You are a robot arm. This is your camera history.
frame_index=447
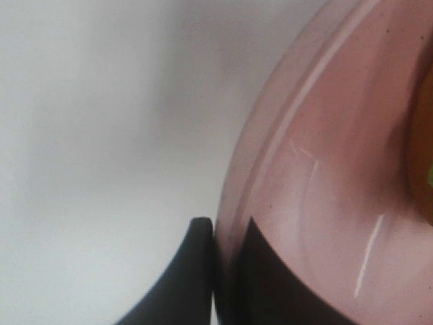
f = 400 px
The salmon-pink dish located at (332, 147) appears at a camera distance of 125 mm.
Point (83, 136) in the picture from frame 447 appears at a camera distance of 180 mm.
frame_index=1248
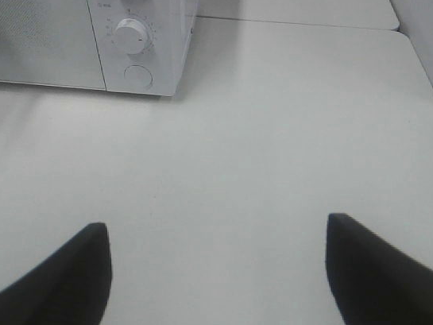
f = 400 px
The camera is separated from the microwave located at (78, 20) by 443 mm.
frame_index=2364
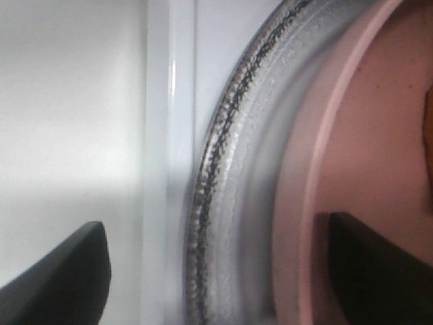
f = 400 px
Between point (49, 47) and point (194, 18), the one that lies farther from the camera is point (49, 47).
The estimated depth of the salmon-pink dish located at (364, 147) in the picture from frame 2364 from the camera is 137 mm.
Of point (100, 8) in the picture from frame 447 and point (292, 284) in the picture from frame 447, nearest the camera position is point (292, 284) in the picture from frame 447.
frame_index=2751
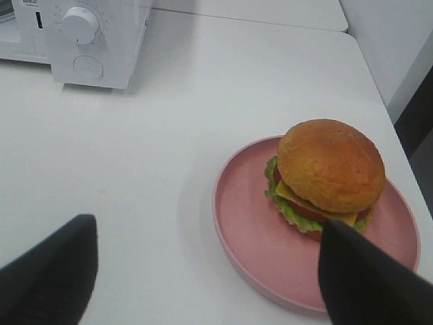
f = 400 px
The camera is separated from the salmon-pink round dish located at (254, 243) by 383 mm.
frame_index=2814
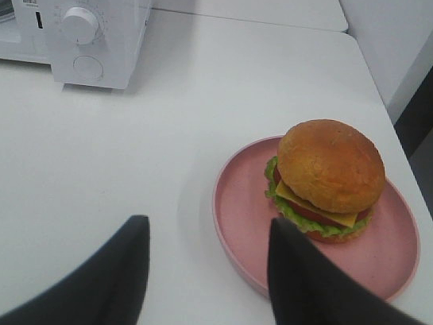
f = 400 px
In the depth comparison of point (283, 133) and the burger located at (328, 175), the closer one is the burger located at (328, 175).
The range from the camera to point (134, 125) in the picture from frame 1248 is 505 mm.
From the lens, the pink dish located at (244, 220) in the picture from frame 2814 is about 396 mm away.
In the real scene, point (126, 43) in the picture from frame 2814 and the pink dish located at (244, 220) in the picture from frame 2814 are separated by 242 mm, point to point.
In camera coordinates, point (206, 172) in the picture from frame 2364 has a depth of 118 mm.
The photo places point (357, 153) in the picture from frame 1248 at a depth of 487 mm.
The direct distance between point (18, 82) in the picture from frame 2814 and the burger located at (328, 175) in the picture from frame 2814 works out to 411 mm.
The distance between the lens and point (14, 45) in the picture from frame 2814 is 472 mm.
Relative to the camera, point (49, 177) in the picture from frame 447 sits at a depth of 180 mm.
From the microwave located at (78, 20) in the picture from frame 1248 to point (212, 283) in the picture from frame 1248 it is 319 mm.
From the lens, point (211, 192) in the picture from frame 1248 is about 441 mm away.
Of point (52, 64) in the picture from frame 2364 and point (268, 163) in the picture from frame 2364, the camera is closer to point (268, 163) in the picture from frame 2364.
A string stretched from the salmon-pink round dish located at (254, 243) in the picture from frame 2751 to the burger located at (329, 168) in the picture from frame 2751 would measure 102 mm.
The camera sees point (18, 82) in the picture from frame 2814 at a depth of 518 mm.
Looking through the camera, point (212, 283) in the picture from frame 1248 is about 375 mm away.
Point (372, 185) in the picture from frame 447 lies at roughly 135 mm from the camera.
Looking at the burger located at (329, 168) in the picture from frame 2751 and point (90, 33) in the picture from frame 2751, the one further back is point (90, 33) in the picture from frame 2751.
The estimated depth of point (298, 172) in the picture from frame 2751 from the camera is 358 mm.
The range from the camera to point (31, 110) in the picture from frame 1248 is 518 mm.
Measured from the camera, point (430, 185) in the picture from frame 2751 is 903 mm away.
